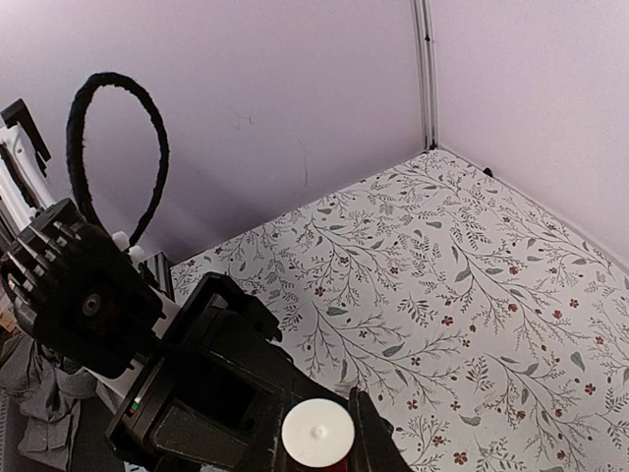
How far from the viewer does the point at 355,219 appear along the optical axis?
2.155 feet

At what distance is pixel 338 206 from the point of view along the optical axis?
0.698m

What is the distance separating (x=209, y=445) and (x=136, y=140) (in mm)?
604

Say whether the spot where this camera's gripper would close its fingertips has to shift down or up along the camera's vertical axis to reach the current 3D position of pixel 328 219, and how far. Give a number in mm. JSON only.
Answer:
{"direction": "up", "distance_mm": 81}

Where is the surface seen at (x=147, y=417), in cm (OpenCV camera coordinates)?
(-6.6, 7.2, 10.7)

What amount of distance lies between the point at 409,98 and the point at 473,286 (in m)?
0.503

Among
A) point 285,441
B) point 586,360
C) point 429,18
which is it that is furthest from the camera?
point 429,18

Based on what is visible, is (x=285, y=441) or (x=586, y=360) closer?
(x=285, y=441)

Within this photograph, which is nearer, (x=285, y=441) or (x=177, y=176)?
(x=285, y=441)

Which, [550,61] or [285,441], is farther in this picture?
[550,61]

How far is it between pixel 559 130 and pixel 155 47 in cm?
73.3

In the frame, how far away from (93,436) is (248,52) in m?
0.723

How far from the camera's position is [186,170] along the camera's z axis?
63.6cm

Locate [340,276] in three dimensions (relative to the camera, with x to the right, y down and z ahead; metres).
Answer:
(0.041, 0.071, 0.553)

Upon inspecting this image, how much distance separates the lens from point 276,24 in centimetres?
54.8

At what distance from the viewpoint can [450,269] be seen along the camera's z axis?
51.3cm

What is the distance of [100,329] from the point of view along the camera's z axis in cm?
8.3

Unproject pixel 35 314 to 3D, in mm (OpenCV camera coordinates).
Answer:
(-69, 20, 61)

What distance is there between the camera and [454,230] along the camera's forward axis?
1.885 feet

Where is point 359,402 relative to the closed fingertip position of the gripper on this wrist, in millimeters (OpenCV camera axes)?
(11, -6, -9)

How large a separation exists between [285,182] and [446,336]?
48.4cm

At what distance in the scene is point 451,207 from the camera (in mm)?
622

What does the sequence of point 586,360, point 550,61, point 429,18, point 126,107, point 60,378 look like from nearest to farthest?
point 586,360 → point 60,378 → point 550,61 → point 126,107 → point 429,18

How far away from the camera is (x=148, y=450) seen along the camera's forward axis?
0.102 metres

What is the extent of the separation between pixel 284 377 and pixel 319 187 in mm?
702

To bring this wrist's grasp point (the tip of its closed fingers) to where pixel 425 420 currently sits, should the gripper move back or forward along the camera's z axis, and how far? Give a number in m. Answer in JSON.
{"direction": "forward", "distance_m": 0.256}

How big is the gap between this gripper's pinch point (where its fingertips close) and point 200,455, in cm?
5.1
